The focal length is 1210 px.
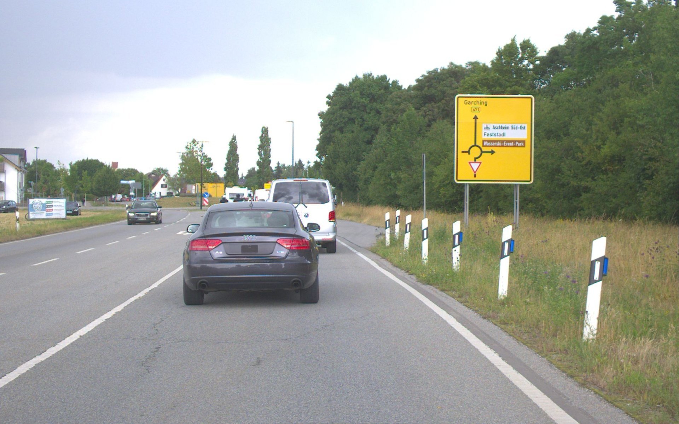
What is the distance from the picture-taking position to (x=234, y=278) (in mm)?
15353

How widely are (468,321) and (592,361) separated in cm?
352

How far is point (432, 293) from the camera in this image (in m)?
18.3

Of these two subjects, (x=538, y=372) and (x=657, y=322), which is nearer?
(x=538, y=372)

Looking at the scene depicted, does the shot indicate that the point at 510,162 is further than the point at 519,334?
Yes

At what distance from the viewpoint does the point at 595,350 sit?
10949mm

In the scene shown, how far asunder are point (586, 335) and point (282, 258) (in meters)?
4.58

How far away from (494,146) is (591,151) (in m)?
11.2

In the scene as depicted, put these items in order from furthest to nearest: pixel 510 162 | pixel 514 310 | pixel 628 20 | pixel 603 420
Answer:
pixel 628 20 → pixel 510 162 → pixel 514 310 → pixel 603 420

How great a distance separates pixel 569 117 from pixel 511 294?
1685 inches

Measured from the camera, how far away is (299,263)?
15480mm

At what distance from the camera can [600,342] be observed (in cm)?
1143

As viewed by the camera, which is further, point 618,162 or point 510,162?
point 618,162

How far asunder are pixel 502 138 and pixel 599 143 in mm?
9483

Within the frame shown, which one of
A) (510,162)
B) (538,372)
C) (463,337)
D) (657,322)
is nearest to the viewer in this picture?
(538,372)

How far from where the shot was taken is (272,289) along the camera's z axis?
51.0ft

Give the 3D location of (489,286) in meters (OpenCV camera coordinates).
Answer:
(2.41, 1.24, 19.24)

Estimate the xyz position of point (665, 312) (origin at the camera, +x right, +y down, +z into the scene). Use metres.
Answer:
(4.00, 1.27, 14.78)

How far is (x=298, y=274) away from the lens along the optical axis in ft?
50.7

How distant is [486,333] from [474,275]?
8284mm

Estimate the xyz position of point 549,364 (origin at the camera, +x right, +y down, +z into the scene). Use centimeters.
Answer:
(188, 138, 1071)

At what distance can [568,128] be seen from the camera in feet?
191

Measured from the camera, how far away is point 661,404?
341 inches
